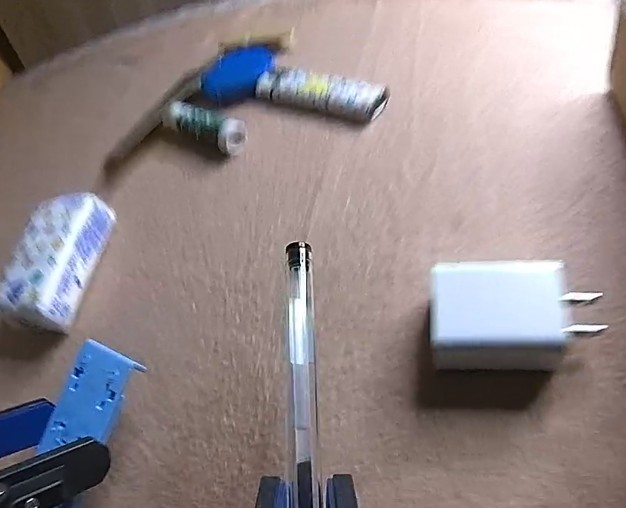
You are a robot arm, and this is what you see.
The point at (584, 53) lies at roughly 10.0 inches from the camera.
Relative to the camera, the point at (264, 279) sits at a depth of 8.3 inches.
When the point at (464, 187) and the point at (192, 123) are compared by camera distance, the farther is the point at (192, 123).
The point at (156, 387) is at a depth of 7.6 inches.
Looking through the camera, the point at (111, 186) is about 11.3 inches away.
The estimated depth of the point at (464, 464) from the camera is 5.7 inches.
